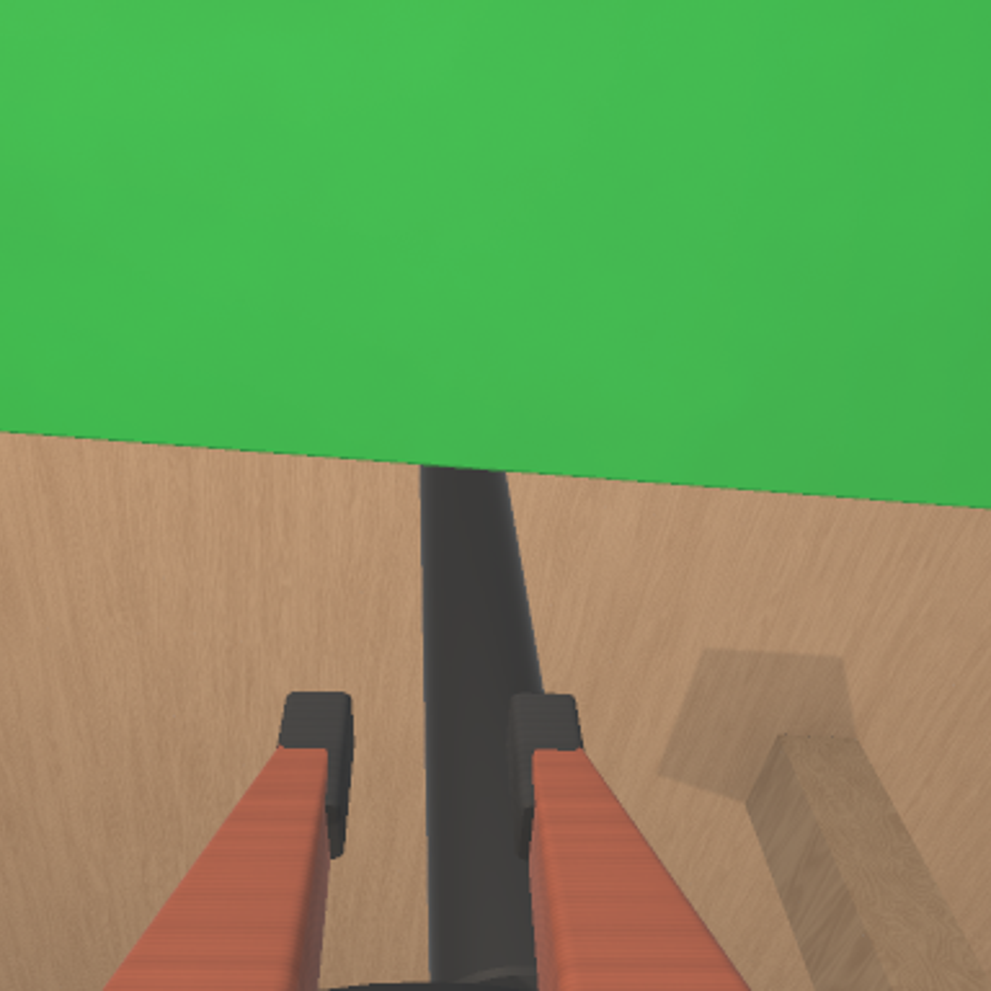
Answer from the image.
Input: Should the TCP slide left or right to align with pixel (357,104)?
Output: Left
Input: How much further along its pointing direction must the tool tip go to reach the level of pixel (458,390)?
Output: About 161 millimetres
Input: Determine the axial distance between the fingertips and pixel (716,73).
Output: About 165 millimetres
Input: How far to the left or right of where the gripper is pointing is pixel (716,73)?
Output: Right by 75 millimetres
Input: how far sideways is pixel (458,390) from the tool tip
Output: Right by 8 millimetres
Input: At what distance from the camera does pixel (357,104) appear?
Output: About 235 millimetres
